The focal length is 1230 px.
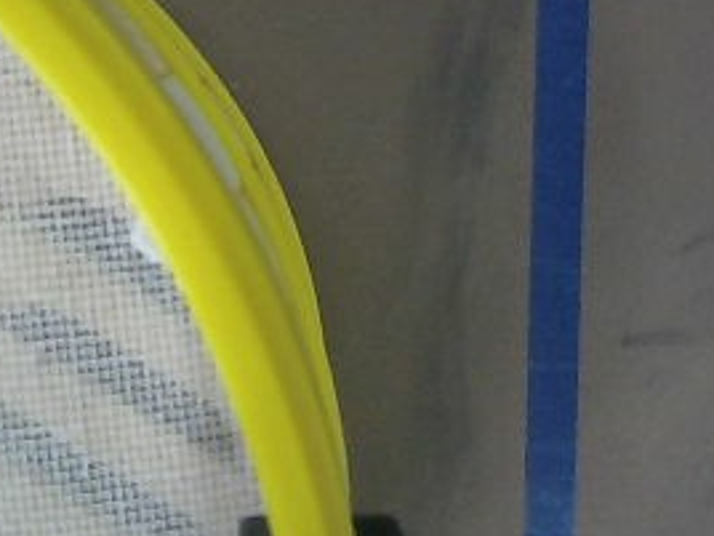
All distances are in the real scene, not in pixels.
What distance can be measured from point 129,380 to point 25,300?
0.016 meters

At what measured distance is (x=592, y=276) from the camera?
25.0 centimetres

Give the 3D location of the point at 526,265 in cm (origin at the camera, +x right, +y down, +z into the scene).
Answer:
(3.3, -0.1, 24.8)

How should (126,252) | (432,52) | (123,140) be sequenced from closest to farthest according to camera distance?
(123,140) < (126,252) < (432,52)

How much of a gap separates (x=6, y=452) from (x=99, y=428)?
0.012 meters

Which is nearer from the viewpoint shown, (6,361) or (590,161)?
(6,361)

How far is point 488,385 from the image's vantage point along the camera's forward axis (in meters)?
0.252

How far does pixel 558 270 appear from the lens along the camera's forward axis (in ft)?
0.817

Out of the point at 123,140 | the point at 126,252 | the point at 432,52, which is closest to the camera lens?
the point at 123,140

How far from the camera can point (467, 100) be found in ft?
0.794

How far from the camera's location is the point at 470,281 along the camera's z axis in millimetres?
248

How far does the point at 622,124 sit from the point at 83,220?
130 millimetres

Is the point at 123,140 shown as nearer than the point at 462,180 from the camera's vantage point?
Yes

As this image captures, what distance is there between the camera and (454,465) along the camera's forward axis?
0.254 m

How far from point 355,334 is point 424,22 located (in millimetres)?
63

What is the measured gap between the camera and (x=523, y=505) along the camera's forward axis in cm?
25.7

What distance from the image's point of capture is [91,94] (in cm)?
11.4

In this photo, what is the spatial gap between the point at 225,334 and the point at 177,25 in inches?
5.05

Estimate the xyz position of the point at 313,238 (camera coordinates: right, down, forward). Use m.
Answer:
(-0.009, -0.006, 0.244)

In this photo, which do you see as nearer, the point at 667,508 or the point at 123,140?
the point at 123,140

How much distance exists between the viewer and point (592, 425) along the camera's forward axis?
10.04 inches

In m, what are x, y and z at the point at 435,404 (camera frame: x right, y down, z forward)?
(0.015, 0.027, 0.252)

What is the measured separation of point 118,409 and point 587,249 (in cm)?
12.2
